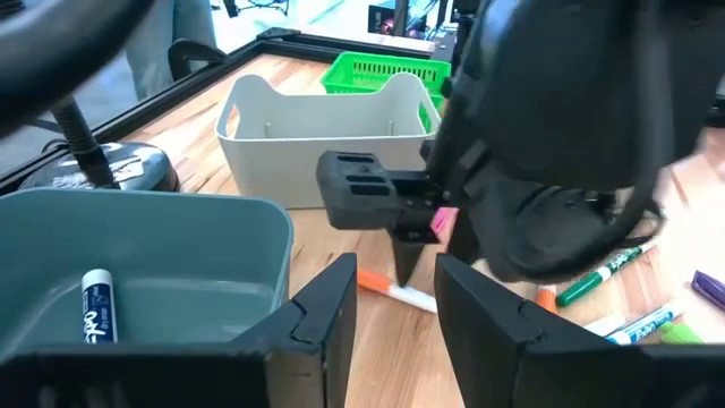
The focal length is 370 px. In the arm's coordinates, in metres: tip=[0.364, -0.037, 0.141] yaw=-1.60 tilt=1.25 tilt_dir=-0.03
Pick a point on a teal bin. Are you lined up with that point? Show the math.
Teal bin: pixel (137, 261)
Where the gripper would land, going straight down: below the picture
Gap right in the picture ≈ -0.182 m
Gap up in the picture ≈ 0.115 m
Picture right, in the arm's axes = (cos(yaw), sin(yaw)) = (cos(-1.60), sin(-1.60)) = (-0.029, -1.000)
Picture up, in the arm's axes = (-sin(yaw), cos(yaw)) = (1.000, -0.029)
Move = gap right * picture right + gap up * picture up = -0.182 * (-0.029, -1.000) + 0.115 * (1.000, -0.029) = (0.120, 0.179) m
New position = tip + move = (0.364, -0.037) + (0.120, 0.179) = (0.484, 0.142) m
Length of the move = sqrt(0.120^2 + 0.179^2) = 0.216 m
Lined up (within 0.02 m)? 0.216 >= 0.02, so no
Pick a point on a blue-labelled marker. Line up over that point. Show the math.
Blue-labelled marker: pixel (96, 306)
Where the gripper would land, going straight down: below the picture
Gap right in the picture ≈ -0.189 m
Gap up in the picture ≈ 0.074 m
Picture right, in the arm's axes = (cos(yaw), sin(yaw)) = (cos(-1.60), sin(-1.60)) = (-0.029, -1.000)
Picture up, in the arm's axes = (-sin(yaw), cos(yaw)) = (1.000, -0.029)
Move = gap right * picture right + gap up * picture up = -0.189 * (-0.029, -1.000) + 0.074 * (1.000, -0.029) = (0.079, 0.187) m
New position = tip + move = (0.364, -0.037) + (0.079, 0.187) = (0.443, 0.150) m
Length of the move = sqrt(0.079^2 + 0.187^2) = 0.203 m
Lined up to begin with (within 0.02 m)? 0.203 >= 0.02, so no
